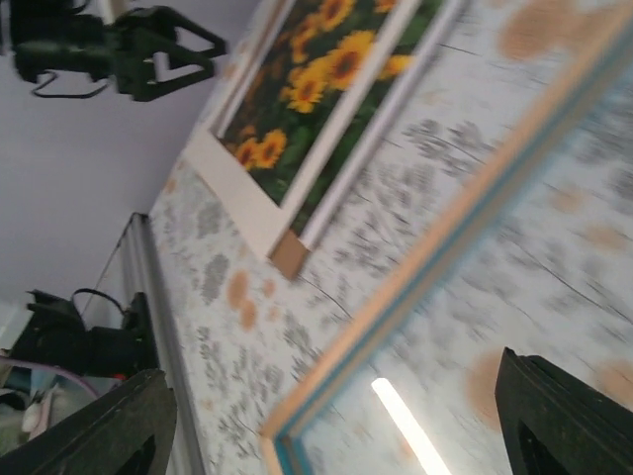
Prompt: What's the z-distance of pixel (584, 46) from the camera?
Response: That's 23.2 centimetres.

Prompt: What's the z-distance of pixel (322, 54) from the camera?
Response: That's 43.7 centimetres.

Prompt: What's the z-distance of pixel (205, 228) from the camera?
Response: That's 54.5 centimetres.

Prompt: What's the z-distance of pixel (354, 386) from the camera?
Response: That's 29.0 centimetres.

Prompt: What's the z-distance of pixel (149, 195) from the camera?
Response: That's 78.3 centimetres.

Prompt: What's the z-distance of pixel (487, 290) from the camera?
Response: That's 23.6 centimetres.

